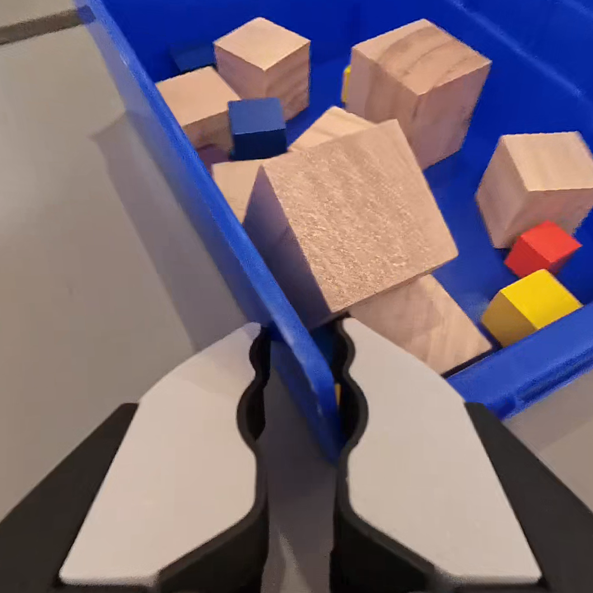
### Can you tell how far pixel column 85, row 52 is from the camera?
It's 0.349 m away.

### Ranking pixel column 38, row 65 and pixel column 413, row 108 by distance from the camera, which comes out farther?
Probably pixel column 38, row 65.

### What depth would a depth sensor at the camera report for pixel column 512, row 120?
The depth is 0.267 m.

### How far back from the lens is pixel column 292, row 497?
The depth is 0.167 m.

